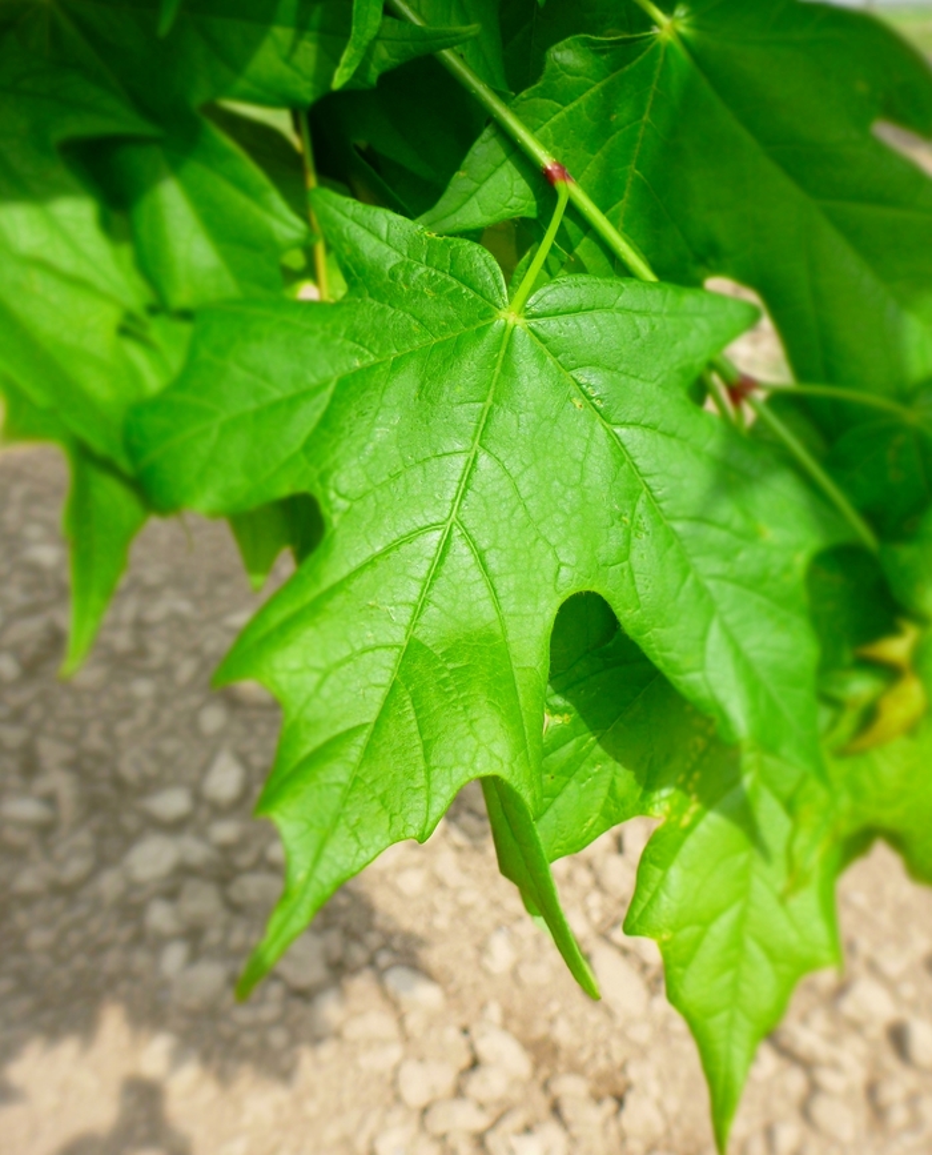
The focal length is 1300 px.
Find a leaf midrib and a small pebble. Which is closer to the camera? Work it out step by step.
Leaf midrib: at (414, 620), depth ≈ 20.0 cm
Small pebble: at (456, 1118), depth ≈ 42.1 cm
Compare the depths: 20.0 < 42.1
Closer to the camera: leaf midrib
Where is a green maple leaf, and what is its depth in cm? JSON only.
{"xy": [477, 529], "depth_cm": 20.4}
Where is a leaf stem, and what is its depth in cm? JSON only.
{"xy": [310, 211], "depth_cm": 23.0}
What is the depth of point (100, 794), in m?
0.540
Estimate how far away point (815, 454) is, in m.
0.219
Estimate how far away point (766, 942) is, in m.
0.221
